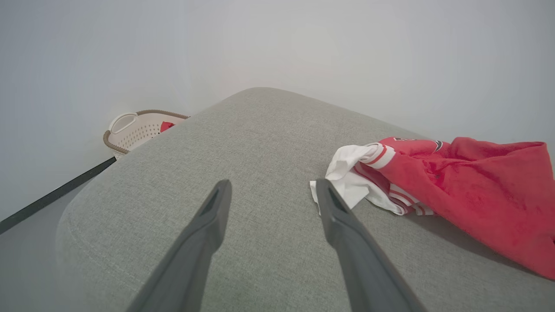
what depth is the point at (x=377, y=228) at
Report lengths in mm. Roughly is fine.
It's 234 mm away.
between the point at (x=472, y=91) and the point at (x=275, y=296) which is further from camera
I think the point at (x=472, y=91).
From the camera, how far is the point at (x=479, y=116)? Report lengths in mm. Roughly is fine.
I'd say 576 mm.
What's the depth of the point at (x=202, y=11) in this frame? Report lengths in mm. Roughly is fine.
About 672 mm from the camera.
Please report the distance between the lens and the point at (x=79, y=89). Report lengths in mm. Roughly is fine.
It's about 496 mm away.
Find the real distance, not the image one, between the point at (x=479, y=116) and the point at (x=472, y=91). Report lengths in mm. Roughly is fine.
Around 82 mm, point to point.
